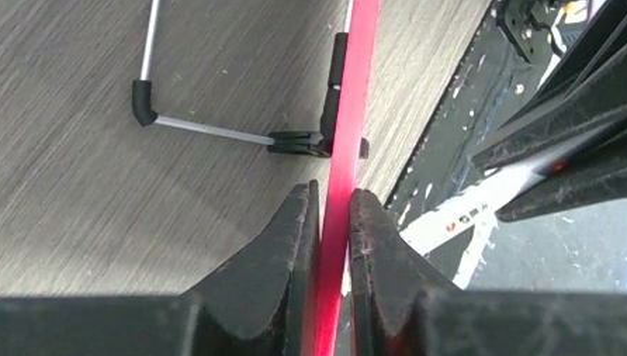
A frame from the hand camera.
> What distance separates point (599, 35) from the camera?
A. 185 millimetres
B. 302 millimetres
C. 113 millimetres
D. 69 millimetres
A
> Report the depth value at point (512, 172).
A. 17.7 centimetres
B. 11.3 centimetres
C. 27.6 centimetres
A
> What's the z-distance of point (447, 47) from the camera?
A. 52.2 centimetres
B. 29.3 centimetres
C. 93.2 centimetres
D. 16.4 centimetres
A
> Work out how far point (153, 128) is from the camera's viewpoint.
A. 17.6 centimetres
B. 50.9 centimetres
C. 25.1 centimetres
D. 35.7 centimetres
D
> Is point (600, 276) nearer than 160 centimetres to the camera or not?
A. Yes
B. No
A
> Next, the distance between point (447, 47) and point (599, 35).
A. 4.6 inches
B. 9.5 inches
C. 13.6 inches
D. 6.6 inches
C
